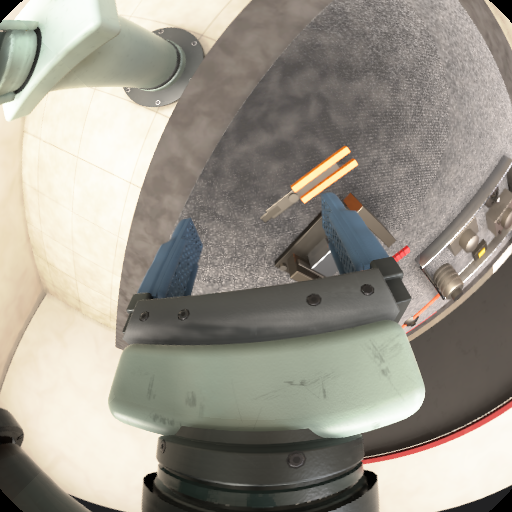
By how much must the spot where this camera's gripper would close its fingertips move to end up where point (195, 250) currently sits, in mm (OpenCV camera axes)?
(-45, 22, -4)

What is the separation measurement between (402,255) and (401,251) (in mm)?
14

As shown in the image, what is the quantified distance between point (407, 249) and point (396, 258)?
0.043 meters

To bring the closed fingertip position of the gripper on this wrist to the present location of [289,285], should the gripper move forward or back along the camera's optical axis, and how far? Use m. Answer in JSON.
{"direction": "back", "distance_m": 0.084}

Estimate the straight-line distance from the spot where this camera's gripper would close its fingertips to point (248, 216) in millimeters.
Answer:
297

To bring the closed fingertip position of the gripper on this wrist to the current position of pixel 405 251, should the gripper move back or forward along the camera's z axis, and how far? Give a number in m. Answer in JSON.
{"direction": "forward", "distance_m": 0.340}

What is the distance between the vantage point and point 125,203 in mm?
1231

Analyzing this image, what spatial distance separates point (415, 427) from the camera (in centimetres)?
69.5

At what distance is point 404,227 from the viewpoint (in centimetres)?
45.2

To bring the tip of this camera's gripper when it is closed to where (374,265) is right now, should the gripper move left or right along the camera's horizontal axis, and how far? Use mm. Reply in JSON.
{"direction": "right", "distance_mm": 47}

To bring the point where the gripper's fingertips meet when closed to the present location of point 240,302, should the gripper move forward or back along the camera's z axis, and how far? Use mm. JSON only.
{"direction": "back", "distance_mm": 85}

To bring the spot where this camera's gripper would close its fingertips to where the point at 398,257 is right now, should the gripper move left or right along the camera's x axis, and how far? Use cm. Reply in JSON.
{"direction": "right", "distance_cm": 41.0}

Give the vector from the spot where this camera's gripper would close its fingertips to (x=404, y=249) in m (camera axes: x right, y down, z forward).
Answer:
(0.422, 0.007, 0.339)

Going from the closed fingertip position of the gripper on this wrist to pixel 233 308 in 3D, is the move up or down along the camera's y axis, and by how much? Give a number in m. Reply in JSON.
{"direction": "down", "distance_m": 0.043}

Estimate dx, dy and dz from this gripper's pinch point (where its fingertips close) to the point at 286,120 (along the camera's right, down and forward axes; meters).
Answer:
(0.053, -0.214, 0.161)

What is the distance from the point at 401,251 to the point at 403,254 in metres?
0.013

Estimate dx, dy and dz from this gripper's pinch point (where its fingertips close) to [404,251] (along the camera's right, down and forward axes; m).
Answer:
(0.422, 0.013, 0.340)

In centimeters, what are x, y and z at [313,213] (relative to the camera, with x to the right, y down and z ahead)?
(12.5, -9.3, 43.7)

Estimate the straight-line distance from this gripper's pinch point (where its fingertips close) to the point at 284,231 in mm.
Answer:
324

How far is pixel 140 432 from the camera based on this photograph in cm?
167.4
